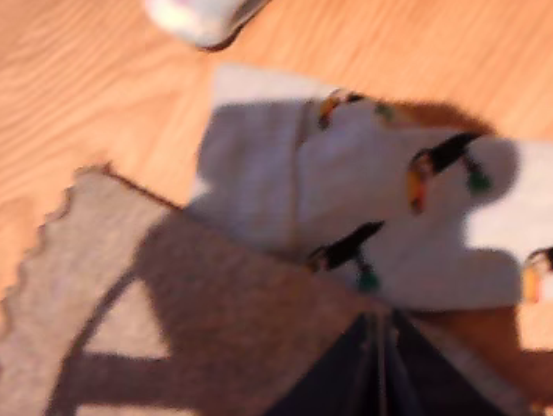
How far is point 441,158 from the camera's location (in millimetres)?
193

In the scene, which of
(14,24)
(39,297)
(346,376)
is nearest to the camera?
(346,376)

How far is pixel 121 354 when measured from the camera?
8.42 inches

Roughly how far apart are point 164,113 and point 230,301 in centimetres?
7.2

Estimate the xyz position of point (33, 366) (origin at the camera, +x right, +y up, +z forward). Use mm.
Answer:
(-72, -47, 224)

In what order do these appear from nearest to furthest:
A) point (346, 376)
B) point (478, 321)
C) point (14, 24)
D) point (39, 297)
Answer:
1. point (346, 376)
2. point (478, 321)
3. point (39, 297)
4. point (14, 24)

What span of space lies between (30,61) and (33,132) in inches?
1.04

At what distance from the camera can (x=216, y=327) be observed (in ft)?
0.680

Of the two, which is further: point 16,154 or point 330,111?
point 16,154

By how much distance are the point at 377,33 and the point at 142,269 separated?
10.5 centimetres

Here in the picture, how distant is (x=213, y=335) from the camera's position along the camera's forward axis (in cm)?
20.7

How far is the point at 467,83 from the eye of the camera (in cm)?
21.7

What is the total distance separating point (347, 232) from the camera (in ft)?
0.669

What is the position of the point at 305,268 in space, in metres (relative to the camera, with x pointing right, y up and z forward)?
(0.008, -0.017, 0.206)

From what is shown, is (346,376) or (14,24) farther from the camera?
(14,24)

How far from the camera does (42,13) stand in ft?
0.855

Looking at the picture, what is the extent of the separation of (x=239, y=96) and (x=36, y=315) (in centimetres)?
9.1

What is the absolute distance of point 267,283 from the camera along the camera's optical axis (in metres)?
0.205

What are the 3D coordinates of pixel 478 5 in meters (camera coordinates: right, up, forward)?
(0.065, 0.066, 0.221)

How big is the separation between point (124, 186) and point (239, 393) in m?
0.074

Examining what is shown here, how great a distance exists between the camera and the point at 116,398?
0.697 feet

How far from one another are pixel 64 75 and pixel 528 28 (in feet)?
0.516

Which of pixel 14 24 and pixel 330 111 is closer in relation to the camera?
pixel 330 111
